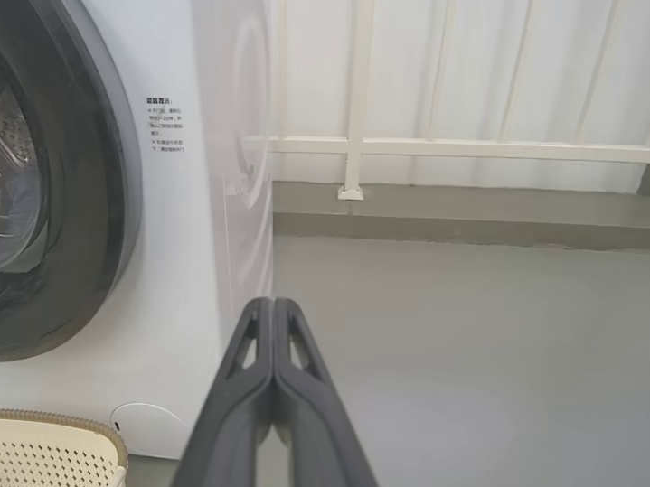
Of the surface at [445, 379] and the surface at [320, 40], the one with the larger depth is the surface at [320, 40].
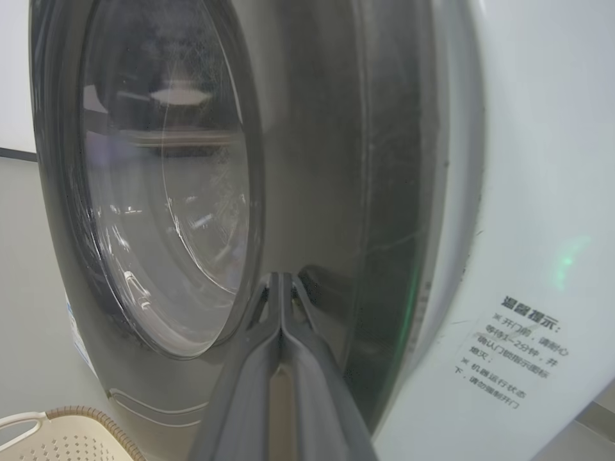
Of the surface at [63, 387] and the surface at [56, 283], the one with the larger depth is the surface at [56, 283].
